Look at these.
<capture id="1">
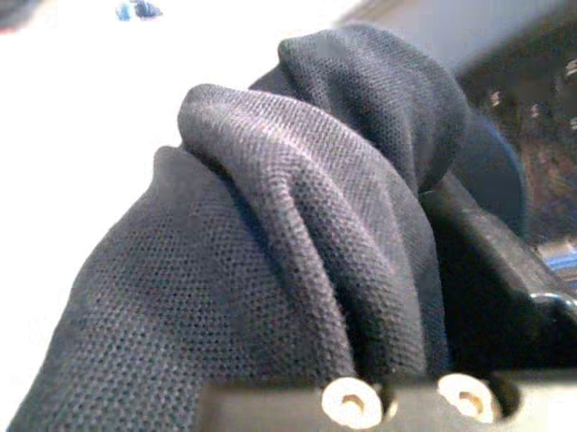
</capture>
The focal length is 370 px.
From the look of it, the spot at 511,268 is 2.2 in from the camera.
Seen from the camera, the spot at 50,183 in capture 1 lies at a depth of 6.4 in.
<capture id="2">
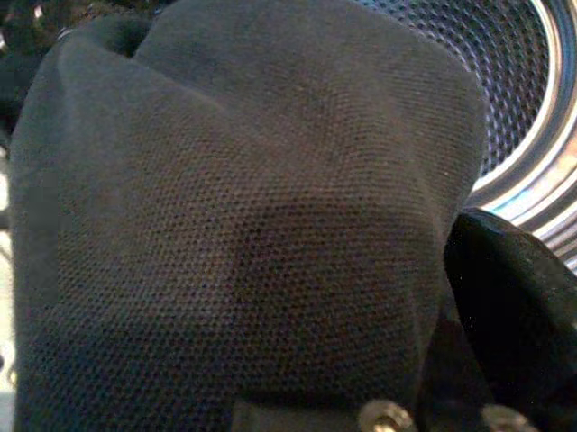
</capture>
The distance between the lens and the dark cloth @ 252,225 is 2.3 in.
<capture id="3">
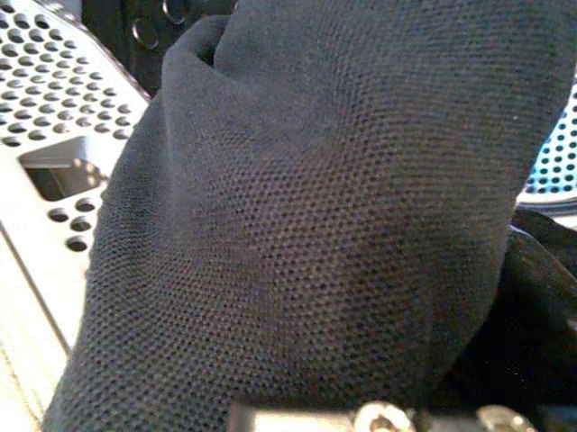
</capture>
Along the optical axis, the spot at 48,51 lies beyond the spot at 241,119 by 2.9 in.
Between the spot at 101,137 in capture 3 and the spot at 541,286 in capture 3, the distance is 4.8 in.
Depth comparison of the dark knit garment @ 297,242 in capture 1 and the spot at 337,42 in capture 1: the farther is the spot at 337,42 in capture 1.
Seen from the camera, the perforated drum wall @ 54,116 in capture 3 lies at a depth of 4.7 in.
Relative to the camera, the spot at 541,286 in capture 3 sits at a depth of 2.9 in.
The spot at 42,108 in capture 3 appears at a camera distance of 4.3 in.
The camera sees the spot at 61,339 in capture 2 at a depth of 2.4 in.
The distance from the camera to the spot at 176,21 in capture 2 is 3.4 in.
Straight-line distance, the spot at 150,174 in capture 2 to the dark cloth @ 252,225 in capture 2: 0.8 in.
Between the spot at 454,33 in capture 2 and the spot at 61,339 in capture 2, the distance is 19.8 in.
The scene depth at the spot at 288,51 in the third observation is 2.6 in.
